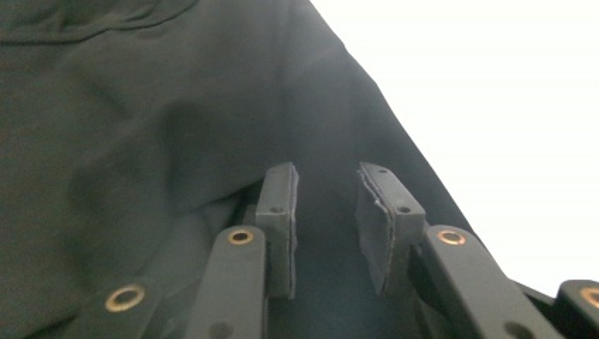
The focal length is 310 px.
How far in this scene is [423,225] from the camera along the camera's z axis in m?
0.070

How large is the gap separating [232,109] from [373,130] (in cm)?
5.8

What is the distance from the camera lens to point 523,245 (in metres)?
0.125

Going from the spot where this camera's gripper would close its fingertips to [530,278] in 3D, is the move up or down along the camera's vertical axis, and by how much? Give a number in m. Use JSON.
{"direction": "down", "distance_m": 0.037}

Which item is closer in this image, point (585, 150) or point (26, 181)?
point (26, 181)

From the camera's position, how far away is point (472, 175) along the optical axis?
0.450 ft

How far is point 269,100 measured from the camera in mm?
135

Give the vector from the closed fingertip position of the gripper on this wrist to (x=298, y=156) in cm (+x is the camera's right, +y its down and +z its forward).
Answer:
(-0.9, -1.2, 0.6)

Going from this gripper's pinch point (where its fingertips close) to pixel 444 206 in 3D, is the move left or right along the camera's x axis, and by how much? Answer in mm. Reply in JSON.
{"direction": "right", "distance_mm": 40}

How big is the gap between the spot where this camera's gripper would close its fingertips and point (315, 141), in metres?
0.019

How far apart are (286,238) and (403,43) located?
14.8 cm

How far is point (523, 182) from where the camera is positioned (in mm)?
137

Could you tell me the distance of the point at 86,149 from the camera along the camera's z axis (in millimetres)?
112

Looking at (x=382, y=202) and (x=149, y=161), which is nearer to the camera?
(x=382, y=202)

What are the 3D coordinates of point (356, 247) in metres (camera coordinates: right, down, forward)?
(0.018, 0.025, 0.097)

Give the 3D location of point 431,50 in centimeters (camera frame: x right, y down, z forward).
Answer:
(7.5, -6.7, 17.2)

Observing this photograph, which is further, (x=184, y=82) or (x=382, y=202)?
(x=184, y=82)

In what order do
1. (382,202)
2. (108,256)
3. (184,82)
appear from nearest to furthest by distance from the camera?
1. (382,202)
2. (108,256)
3. (184,82)

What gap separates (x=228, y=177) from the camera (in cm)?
11.7

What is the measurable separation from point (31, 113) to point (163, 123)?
51 millimetres

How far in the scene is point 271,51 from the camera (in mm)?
148

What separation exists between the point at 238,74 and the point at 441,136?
99mm

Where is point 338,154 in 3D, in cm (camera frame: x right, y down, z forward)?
(1.5, -0.5, 11.7)

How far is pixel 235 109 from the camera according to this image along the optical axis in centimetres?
12.8

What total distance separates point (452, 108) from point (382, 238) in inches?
4.27

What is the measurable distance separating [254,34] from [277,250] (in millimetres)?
116

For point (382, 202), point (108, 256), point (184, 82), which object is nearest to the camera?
point (382, 202)
